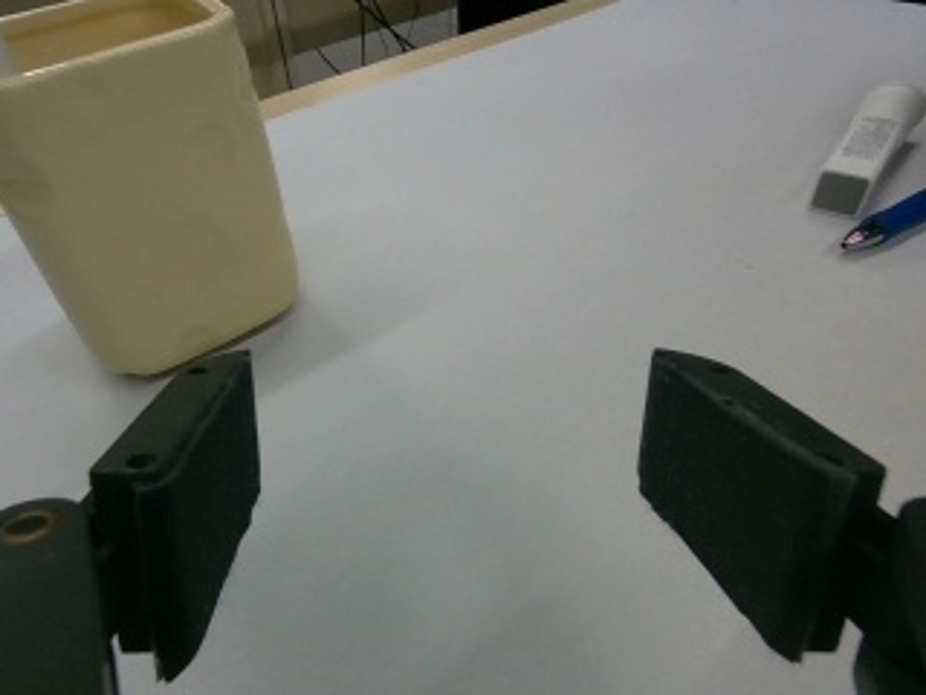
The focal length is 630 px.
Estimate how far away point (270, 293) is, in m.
0.24
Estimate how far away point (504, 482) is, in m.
0.19
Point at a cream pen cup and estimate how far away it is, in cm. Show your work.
Location: (117, 137)
Endpoints: (9, 217), (263, 136)
Size in pixels = sqrt((263 - 9)^2 + (217 - 136)^2) = 267 px
Physical size: about 7.9 cm
Depth = focal length * physical size / size in pixels = 630 * 7.9 / 267 = 18.6 cm
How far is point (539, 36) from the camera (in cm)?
48.8
